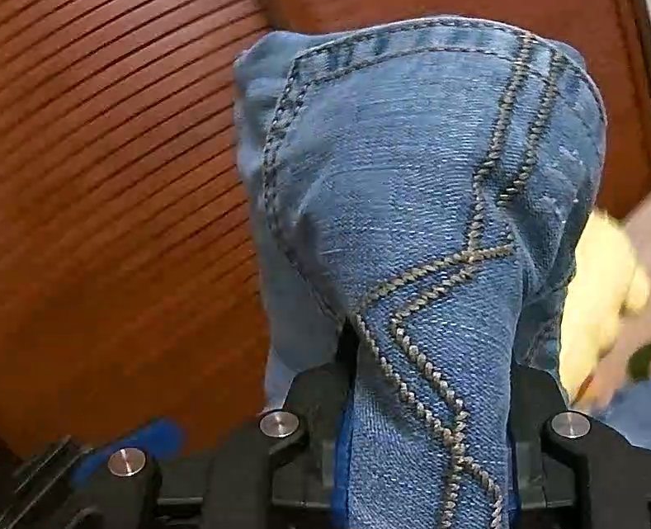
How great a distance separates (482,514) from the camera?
76 mm

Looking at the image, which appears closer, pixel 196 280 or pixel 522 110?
pixel 522 110

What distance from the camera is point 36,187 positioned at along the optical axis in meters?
0.56

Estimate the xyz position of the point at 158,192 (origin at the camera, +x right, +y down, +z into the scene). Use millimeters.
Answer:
(-213, -84, 625)

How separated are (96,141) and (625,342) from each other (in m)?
0.76

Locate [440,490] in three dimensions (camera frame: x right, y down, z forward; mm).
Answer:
(17, 38, 78)

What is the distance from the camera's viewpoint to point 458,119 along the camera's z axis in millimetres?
95

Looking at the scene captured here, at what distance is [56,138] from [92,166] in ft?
0.19

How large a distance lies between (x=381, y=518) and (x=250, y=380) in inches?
27.60

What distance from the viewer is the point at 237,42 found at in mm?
602

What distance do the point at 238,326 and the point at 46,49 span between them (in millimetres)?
446

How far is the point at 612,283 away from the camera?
647mm

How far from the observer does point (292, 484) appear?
0.265 feet

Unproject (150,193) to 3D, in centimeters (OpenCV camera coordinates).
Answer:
(-22.3, -8.2, 62.1)

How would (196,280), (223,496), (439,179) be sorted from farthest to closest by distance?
(196,280) → (439,179) → (223,496)

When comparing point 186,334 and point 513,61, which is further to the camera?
point 186,334

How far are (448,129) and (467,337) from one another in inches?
1.57

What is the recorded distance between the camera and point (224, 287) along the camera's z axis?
2.292 ft

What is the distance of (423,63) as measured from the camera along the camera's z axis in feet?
0.34

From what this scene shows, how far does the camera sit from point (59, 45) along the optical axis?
20.27 inches

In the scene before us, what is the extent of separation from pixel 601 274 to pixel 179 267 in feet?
1.91

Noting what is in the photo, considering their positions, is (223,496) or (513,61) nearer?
(223,496)

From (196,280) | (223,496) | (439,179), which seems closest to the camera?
(223,496)
